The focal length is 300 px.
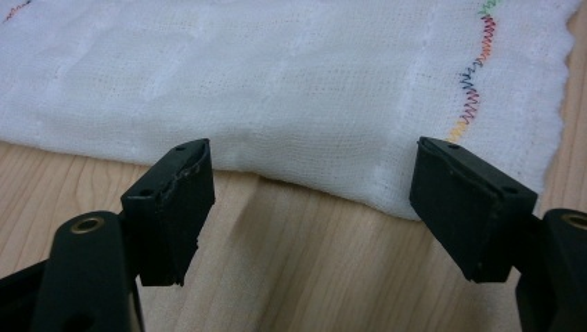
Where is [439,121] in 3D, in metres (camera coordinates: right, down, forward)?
(0.048, -0.014, 0.097)

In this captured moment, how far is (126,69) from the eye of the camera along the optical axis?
0.405 ft

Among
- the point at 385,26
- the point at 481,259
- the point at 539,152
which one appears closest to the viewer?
the point at 481,259

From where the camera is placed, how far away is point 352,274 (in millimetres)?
102

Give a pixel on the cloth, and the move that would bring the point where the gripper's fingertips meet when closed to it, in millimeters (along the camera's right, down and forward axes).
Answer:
[277,76], offset (-16, -40, -1)

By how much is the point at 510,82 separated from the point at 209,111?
4.11 inches

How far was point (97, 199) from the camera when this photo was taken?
12.4cm

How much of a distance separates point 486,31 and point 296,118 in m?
0.078

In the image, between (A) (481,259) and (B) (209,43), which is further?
(B) (209,43)

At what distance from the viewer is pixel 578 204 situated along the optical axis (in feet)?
0.326

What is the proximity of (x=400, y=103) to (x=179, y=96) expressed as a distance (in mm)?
80

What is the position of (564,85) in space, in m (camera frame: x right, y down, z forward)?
(0.102, -0.030, 0.112)

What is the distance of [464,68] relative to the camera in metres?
0.104

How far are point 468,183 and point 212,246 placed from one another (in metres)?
0.086

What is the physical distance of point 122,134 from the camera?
0.384ft

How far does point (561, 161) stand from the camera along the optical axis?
105mm

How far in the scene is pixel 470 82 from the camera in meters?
0.102

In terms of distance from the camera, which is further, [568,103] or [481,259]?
[568,103]
